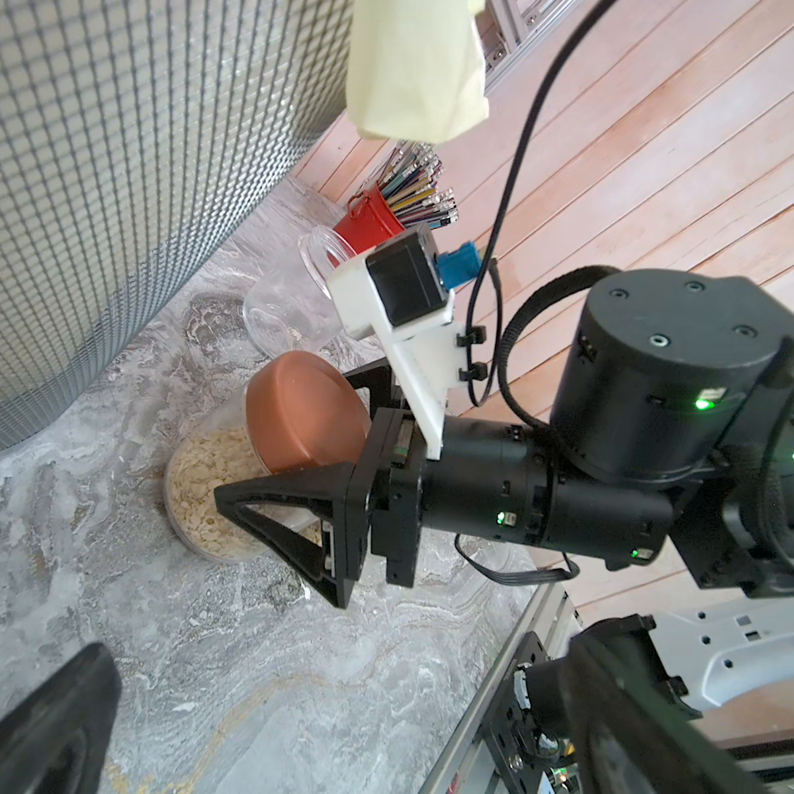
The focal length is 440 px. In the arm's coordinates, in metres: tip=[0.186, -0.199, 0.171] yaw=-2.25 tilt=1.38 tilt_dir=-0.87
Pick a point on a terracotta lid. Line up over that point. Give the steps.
Terracotta lid: at (306, 414)
Going straight down, the gripper lands at: (49, 780)
Offset right in the image ≈ 0.025 m
Offset up in the image ≈ 0.128 m
Image right, in the arm's axes = (cos(yaw), sin(yaw)) = (cos(-2.25), sin(-2.25)) = (-0.628, -0.778)
Image up, in the arm's axes = (-sin(yaw), cos(yaw)) = (0.778, -0.628)
Move = offset right × image right + offset up × image up = 0.025 × (-0.628, -0.778) + 0.128 × (0.778, -0.628) = (0.084, -0.100) m
Goal = tip + move = (0.186, -0.199) + (0.084, -0.100) = (0.270, -0.299) m
Length of the move = √(0.084² + (-0.100)²) = 0.131 m
Already lined up (within 0.02 m)? 0.131 ≥ 0.02, so no
